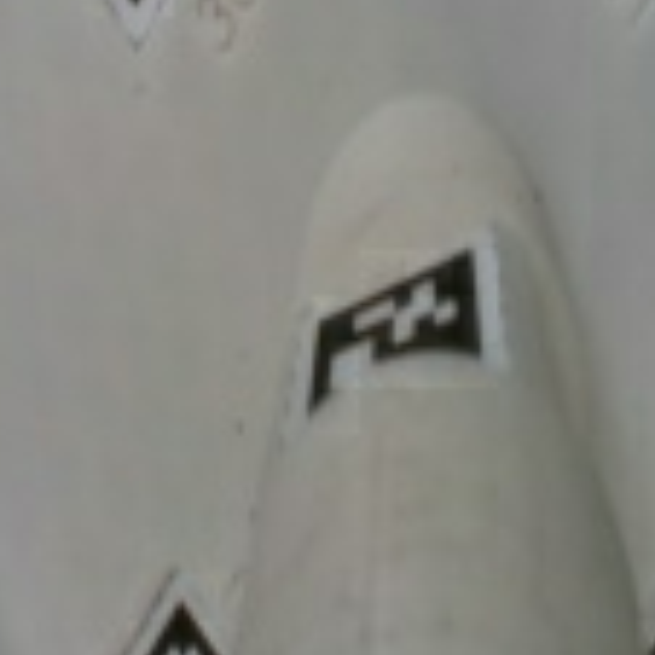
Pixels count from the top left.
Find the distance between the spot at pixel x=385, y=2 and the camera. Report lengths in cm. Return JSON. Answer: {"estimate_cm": 14.1}
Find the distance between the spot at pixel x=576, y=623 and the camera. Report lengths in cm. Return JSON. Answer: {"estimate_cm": 7.1}
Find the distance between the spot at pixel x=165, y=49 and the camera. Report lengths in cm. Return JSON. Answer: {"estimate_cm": 14.5}
